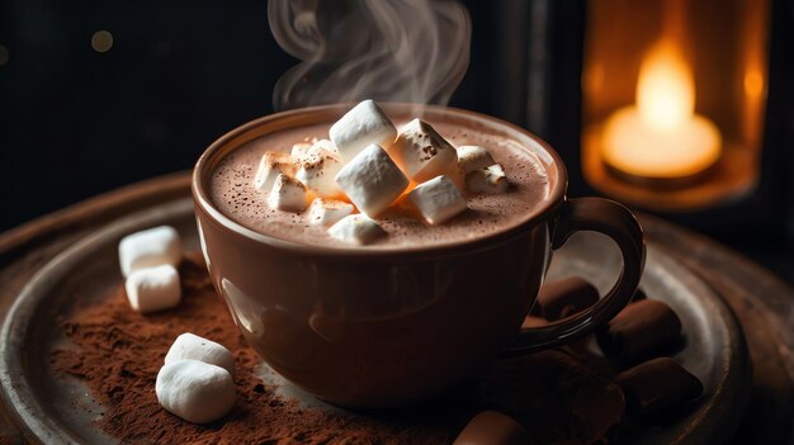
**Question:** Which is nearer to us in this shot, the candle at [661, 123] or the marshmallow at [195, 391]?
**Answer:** The marshmallow.

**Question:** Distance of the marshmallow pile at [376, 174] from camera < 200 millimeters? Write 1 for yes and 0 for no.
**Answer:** 0

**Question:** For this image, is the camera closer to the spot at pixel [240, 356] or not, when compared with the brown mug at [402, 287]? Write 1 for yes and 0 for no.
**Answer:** 0

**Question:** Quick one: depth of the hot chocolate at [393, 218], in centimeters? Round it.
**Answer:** 43 centimeters.

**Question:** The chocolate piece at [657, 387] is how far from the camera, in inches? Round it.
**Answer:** 17 inches.

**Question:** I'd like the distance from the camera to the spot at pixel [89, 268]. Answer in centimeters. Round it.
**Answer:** 52 centimeters.

